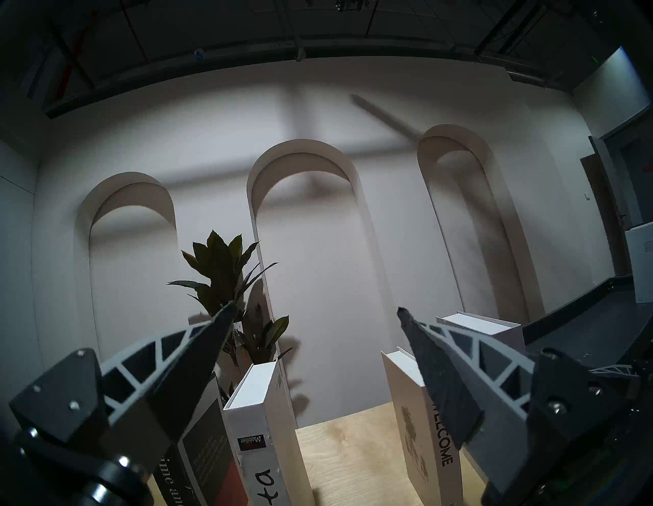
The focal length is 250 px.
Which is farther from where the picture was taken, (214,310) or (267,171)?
(267,171)

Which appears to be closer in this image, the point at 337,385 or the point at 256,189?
the point at 337,385

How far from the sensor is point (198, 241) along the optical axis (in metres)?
1.540

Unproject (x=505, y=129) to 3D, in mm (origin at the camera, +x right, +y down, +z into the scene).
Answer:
(1724, -1129, 2015)

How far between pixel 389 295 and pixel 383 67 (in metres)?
1.931

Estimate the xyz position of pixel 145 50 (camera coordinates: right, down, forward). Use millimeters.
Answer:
(-2432, -2812, 2737)

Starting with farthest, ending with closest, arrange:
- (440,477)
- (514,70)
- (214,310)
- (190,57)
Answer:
1. (514,70)
2. (190,57)
3. (214,310)
4. (440,477)

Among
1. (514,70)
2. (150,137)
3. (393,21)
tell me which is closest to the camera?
(150,137)

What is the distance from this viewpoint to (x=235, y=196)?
64.00 inches

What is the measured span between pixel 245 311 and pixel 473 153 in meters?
2.354

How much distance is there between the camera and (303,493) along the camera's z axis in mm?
279

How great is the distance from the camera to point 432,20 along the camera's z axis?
3.206 meters

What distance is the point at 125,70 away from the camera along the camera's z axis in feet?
9.387

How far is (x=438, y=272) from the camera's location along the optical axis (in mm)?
1676

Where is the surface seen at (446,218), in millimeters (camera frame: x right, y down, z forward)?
(1049, -269, 1981)

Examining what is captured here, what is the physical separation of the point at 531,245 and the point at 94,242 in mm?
3436

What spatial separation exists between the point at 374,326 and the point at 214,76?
229.0cm

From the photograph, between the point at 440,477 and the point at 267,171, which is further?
the point at 267,171

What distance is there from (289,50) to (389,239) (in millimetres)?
1753

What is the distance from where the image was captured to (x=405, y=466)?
39.4 centimetres

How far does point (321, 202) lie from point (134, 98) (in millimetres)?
1736

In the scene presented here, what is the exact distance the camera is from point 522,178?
192.2 cm

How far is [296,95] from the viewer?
72.11 inches
